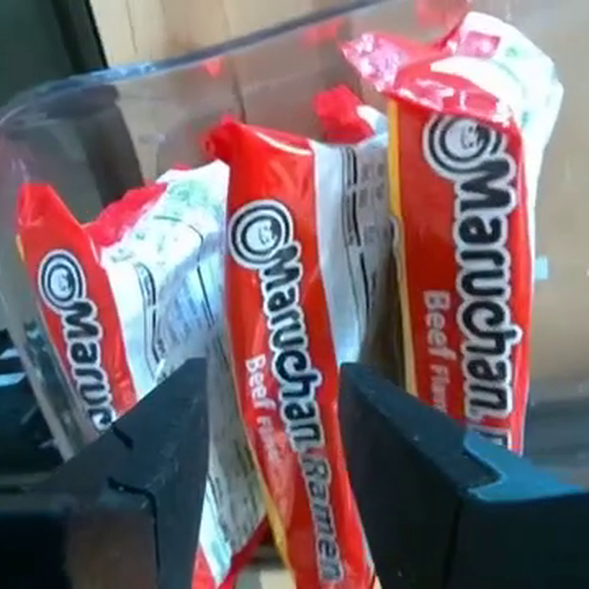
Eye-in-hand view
> How far above or below the gripper's pointing line is the red-and-white Maruchan packet near 470,87 in the wrist camera image (inches)? Roughly is fine.
up 2 inches
> What's the camera depth reading for the red-and-white Maruchan packet near 470,87 (inches)? Roughly is fine.
about 4 inches
> so is the red-and-white Maruchan packet near 470,87 left of the tool tip or what
no
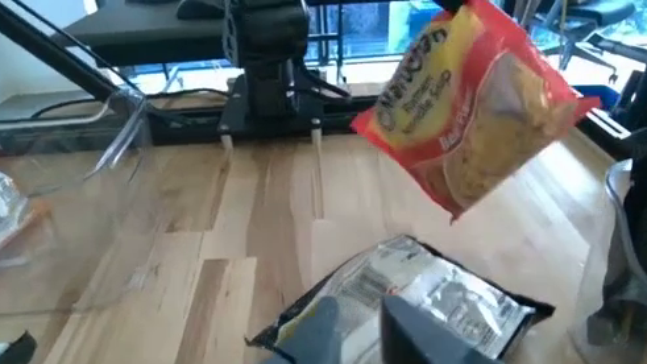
> What's the camera depth reading for the packet near 477,104 (inches)? Roughly is fine.
about 10 inches
> so is the packet near 477,104 left of the tool tip or what
no
